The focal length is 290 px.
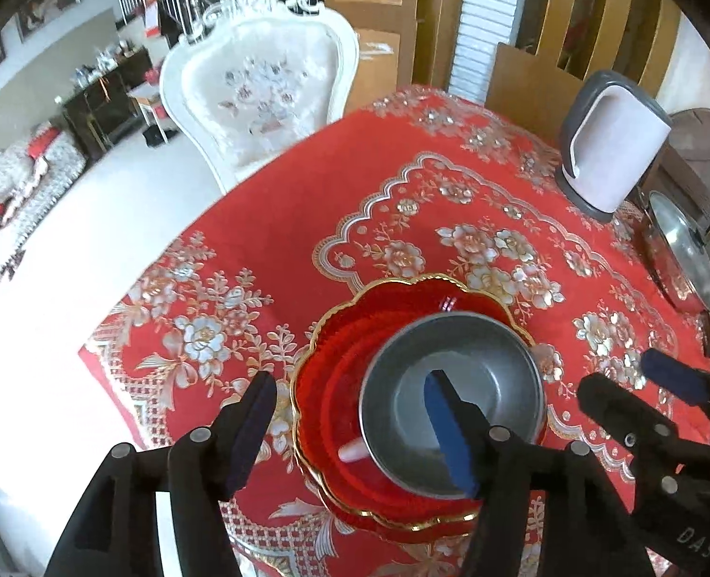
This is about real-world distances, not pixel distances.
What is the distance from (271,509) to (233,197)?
37.5cm

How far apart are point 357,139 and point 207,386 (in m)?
0.414

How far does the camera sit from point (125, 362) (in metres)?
0.249

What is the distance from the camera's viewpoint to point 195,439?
6.7cm

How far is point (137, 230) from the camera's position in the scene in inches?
53.77

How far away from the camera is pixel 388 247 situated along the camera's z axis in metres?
0.324

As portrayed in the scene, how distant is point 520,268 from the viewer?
31.3 centimetres

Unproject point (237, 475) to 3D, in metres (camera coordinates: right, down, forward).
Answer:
(-0.033, 0.052, 0.065)

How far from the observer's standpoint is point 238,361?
258 mm

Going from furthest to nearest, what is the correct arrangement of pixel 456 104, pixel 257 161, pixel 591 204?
pixel 257 161
pixel 456 104
pixel 591 204

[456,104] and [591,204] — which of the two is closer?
[591,204]

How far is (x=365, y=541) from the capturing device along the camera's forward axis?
0.179 meters

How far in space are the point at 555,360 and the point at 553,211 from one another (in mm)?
244

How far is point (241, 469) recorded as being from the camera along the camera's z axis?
0.225 ft

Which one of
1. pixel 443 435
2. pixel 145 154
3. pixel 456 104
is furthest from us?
pixel 145 154

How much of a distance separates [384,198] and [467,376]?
25.9cm

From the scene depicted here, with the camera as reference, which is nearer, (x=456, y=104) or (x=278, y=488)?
(x=278, y=488)

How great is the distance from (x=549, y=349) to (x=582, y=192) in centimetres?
30.2

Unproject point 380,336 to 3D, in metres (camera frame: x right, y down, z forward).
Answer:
(0.017, 0.032, 0.190)

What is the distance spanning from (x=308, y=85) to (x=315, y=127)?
0.431 ft

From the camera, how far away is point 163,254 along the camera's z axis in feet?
1.049

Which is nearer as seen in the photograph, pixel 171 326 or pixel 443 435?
pixel 443 435

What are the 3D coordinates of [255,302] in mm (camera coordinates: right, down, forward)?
(-101, 14, 288)
